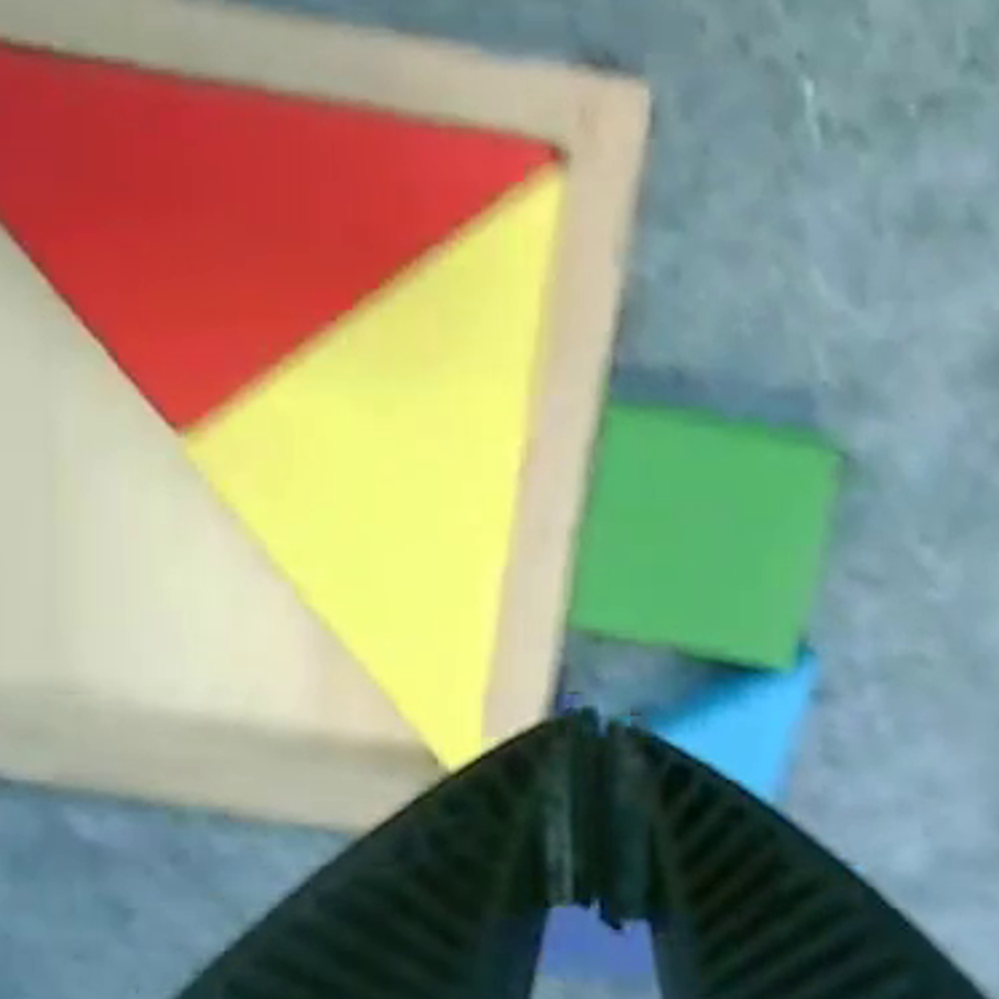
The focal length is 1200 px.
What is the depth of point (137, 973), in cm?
21.0
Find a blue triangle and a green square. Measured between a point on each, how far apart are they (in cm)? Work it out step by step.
Blue triangle: at (738, 725), depth ≈ 18.7 cm
Green square: at (709, 508), depth ≈ 17.7 cm
Gap across the image ≈ 3.4 cm
Depth gap = 18.7 − 17.7 = 1.0 cm
Total distance = √(gap across the image² + depth gap²) = √(3.4² + 1.0²) = 3.5 cm
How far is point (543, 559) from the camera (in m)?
0.18
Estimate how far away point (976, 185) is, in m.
0.17
